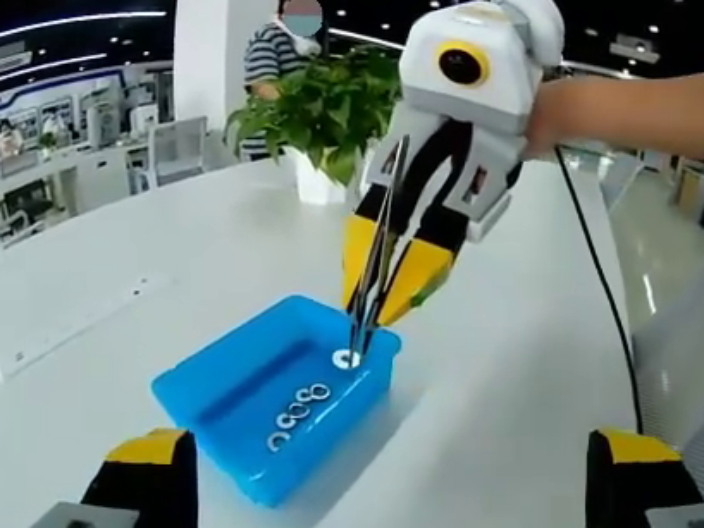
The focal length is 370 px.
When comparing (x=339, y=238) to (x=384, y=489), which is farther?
(x=339, y=238)

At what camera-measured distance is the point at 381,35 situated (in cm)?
494.9

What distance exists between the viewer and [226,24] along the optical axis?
2605 millimetres

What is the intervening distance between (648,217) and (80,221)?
16.486ft

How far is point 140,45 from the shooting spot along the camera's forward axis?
13.990 ft

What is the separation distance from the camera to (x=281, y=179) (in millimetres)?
1009

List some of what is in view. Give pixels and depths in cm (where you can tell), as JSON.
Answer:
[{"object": "tweezers", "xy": [362, 308], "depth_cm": 17.8}, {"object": "small ring-shaped washer", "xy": [348, 360]}]

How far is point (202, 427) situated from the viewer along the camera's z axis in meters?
0.252

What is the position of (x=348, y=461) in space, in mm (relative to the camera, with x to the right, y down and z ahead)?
(-5, 143, 236)

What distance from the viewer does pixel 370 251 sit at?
181 mm

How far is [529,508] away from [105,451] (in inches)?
12.87

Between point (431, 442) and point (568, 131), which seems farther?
point (431, 442)

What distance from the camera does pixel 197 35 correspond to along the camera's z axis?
111.72 inches

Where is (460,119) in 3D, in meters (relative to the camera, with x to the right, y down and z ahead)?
(0.061, -0.085, 0.193)

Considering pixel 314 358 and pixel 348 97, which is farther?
pixel 348 97

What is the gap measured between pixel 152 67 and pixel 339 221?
229.62 inches

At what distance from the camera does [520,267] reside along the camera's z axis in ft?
1.689

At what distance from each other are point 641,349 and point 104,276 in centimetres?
77.1
